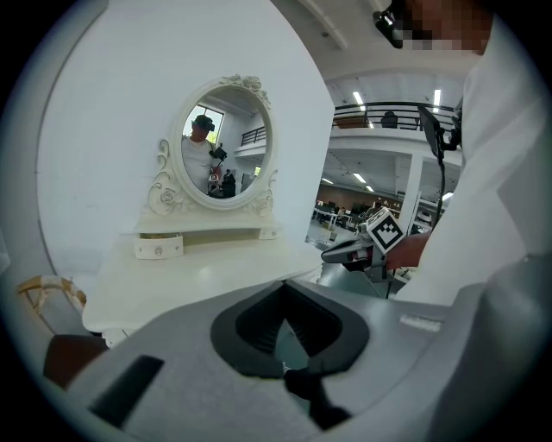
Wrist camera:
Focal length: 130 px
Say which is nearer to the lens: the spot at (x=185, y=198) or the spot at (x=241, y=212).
spot at (x=185, y=198)

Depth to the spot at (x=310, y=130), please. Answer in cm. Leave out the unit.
92.7

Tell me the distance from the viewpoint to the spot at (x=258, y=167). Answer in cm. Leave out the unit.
77.2

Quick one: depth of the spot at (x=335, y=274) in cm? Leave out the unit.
202.8

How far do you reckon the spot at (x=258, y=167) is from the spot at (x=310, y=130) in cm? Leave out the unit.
58.2

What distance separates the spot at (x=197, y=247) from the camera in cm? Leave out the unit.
50.5

